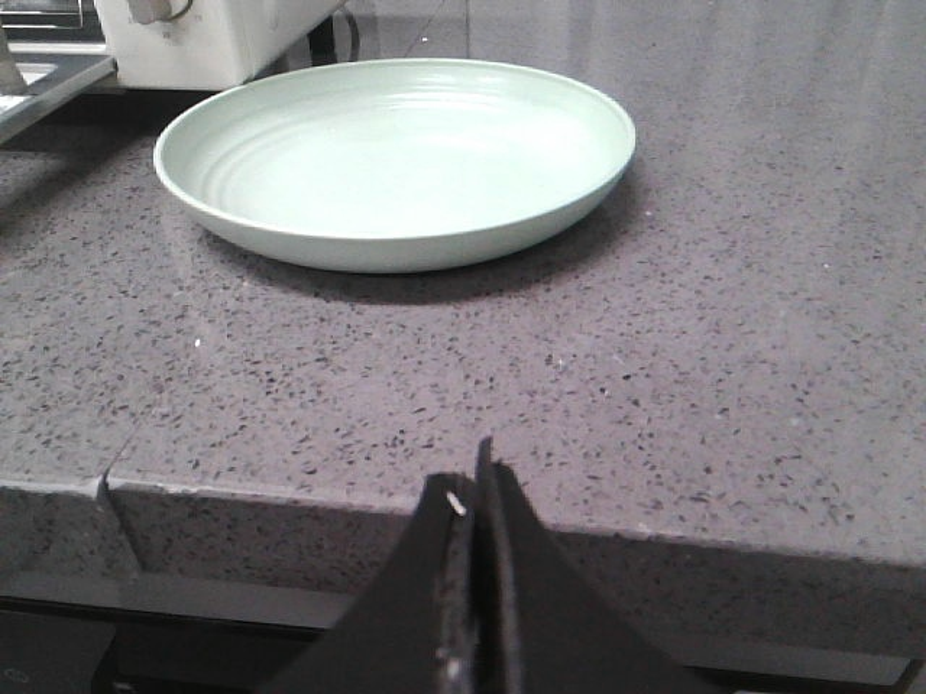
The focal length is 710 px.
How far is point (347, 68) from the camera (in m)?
0.374
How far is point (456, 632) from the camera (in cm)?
7.2
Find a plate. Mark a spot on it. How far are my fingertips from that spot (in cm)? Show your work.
Where the fingertips would meet: at (476, 525), depth ≈ 11.7 cm
Plate: at (410, 165), depth ≈ 33.1 cm
Forward = object depth - fingertip depth = 33.1 - 11.7 = 21.4 cm
Right of the fingertips ≈ -2.5 cm
Down from the fingertips ≈ -10.9 cm
Total distance = √(forward² + right² + down²) = √(21.4² + (-2.5)² + (-10.9)²) = 24.1 cm
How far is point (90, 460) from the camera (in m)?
0.188
